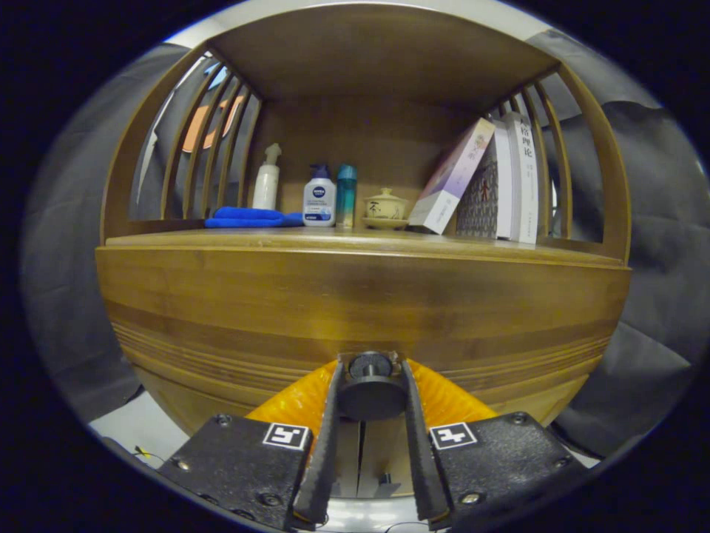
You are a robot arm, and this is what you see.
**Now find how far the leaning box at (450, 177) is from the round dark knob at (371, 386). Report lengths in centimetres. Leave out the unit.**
31.4

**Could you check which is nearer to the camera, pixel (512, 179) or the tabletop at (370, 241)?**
tabletop at (370, 241)

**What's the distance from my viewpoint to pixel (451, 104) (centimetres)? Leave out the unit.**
40.7

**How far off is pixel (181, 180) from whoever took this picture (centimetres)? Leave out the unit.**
26.8

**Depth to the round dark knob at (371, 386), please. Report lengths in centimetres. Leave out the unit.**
10.3

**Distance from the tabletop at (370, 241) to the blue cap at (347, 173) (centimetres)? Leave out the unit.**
35.3

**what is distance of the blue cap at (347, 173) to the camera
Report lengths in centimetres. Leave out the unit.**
43.0

